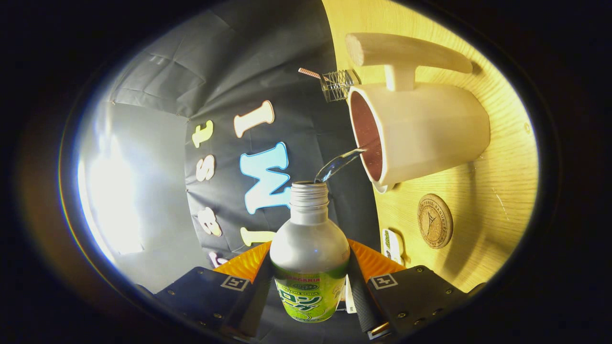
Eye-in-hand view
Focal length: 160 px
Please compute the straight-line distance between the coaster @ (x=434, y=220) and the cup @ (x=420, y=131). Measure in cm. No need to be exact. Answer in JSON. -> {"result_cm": 17}
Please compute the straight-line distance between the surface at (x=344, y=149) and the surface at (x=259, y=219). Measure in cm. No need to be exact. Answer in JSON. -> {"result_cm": 55}
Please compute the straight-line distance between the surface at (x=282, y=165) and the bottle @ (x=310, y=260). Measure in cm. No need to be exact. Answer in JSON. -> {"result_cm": 64}
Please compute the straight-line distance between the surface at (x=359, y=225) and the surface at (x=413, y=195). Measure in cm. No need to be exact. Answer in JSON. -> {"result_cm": 43}
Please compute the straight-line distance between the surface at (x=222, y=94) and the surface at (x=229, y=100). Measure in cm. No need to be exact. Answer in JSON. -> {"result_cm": 9}
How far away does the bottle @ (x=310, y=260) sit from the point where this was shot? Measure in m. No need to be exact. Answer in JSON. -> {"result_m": 0.09}
